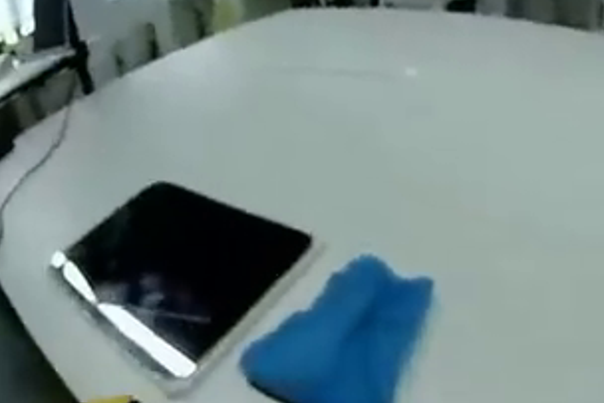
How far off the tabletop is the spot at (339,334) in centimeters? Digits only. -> 2.0
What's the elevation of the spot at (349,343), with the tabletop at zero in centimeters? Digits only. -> 1.8
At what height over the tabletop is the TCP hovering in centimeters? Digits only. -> 8.9
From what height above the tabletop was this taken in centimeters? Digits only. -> 21.2
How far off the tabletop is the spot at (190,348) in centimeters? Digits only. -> 0.0
